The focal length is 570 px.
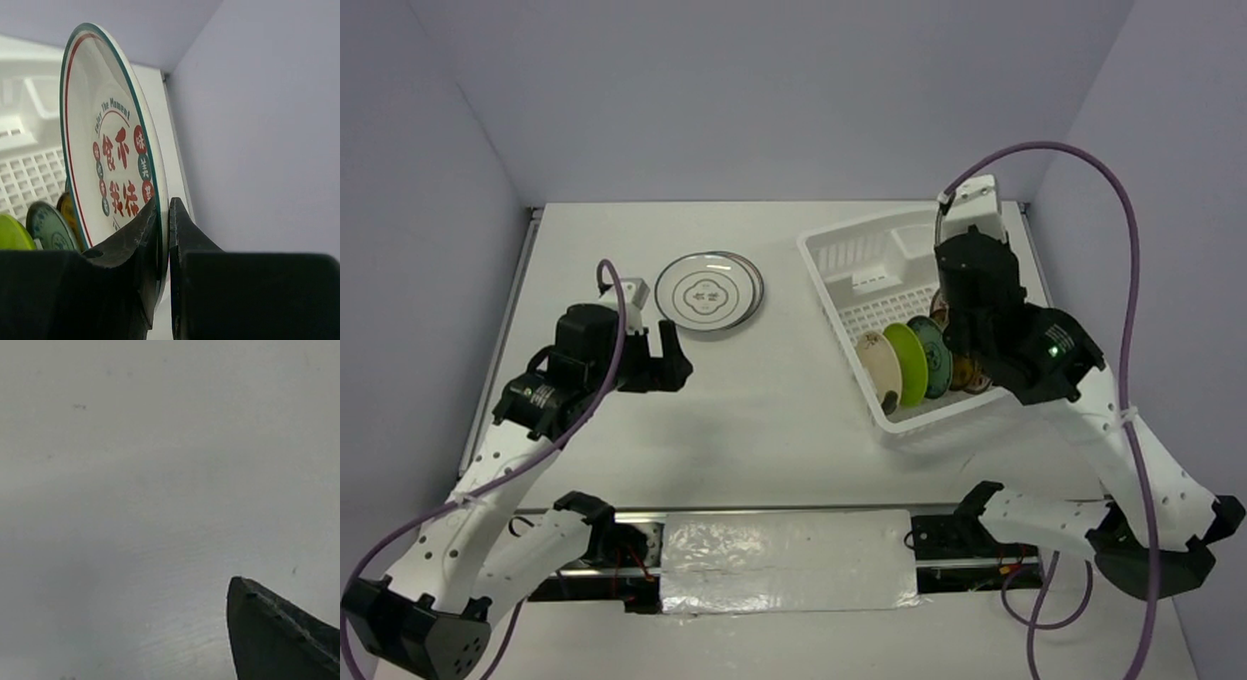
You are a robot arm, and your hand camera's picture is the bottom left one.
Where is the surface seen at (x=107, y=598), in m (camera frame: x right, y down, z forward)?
(-0.037, 0.052, 0.333)

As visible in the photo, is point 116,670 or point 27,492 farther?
point 116,670

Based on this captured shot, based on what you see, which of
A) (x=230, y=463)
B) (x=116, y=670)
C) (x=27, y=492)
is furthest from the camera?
(x=230, y=463)

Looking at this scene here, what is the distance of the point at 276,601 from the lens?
0.12 m

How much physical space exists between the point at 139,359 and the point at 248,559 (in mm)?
142

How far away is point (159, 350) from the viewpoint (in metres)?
0.35

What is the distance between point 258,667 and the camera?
123mm

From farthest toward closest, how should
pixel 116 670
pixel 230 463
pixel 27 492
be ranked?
pixel 230 463 → pixel 116 670 → pixel 27 492

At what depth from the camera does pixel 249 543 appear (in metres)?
0.37

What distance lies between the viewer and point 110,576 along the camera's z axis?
1.095 ft

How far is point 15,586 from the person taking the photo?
311 millimetres

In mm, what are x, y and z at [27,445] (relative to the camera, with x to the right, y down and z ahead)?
(-81, -37, 314)

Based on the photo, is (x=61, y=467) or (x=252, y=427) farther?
(x=252, y=427)

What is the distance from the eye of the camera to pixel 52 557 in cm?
32.0

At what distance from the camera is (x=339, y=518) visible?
0.40 m

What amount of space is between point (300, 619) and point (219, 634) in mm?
256

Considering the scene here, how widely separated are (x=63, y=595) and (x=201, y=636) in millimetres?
93

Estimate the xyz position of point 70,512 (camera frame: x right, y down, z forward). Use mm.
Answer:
(-58, 2, 324)

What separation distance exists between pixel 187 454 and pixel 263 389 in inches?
2.70

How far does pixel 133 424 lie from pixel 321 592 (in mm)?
170

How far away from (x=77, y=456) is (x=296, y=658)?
244 millimetres

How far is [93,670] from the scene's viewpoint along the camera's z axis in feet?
1.08
